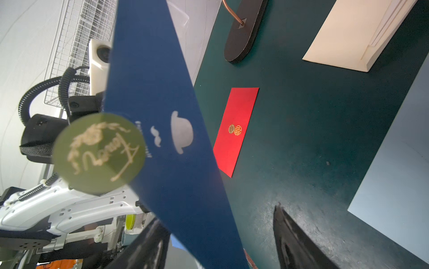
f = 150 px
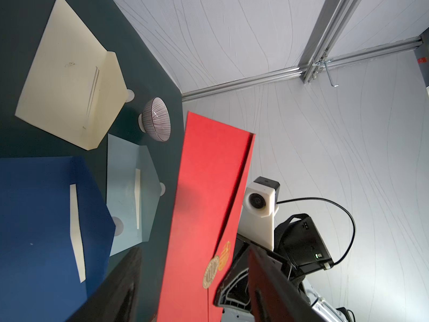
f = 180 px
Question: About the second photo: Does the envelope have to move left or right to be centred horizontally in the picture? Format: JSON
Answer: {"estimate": "right"}

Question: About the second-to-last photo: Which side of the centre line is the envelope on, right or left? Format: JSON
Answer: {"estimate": "right"}

